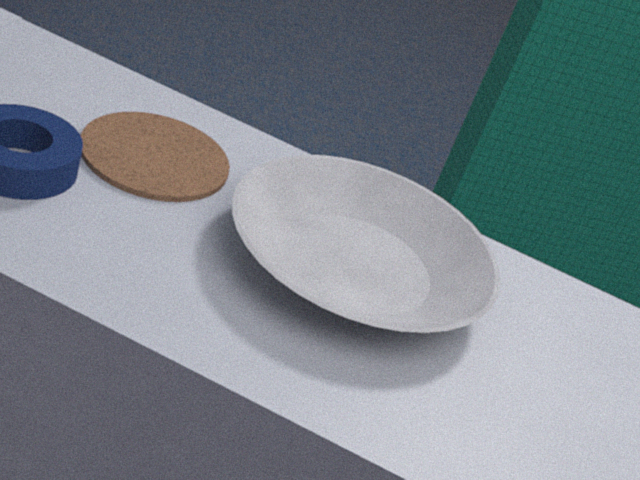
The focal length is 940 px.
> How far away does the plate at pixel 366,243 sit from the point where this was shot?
approx. 544 millimetres
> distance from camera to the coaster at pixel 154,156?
approx. 549 millimetres
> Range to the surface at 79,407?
approx. 464 millimetres
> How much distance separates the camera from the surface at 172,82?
approx. 2884 millimetres
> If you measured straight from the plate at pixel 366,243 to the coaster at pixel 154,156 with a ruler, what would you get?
approx. 133 millimetres
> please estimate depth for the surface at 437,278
approx. 534 millimetres
